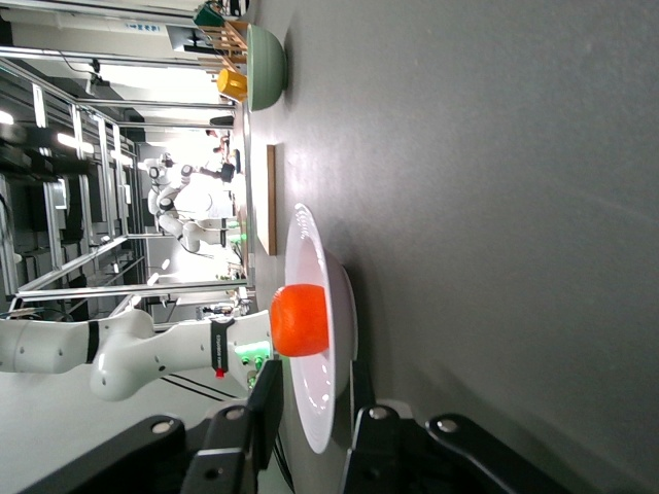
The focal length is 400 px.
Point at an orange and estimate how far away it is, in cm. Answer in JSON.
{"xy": [301, 319], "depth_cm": 33.2}
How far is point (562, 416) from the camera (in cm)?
12.7
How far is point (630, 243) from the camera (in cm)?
10.4
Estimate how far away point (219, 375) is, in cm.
94.5
